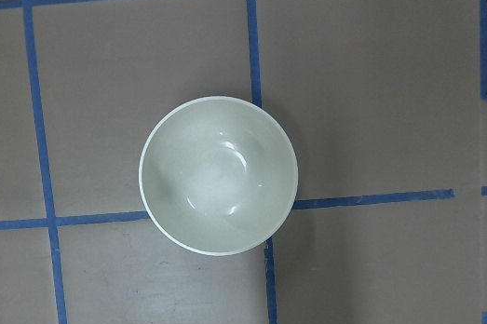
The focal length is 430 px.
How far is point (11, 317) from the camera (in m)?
0.496
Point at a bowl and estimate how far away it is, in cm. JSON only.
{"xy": [218, 169], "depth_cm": 47.6}
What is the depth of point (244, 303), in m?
0.490
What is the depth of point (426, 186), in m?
0.471
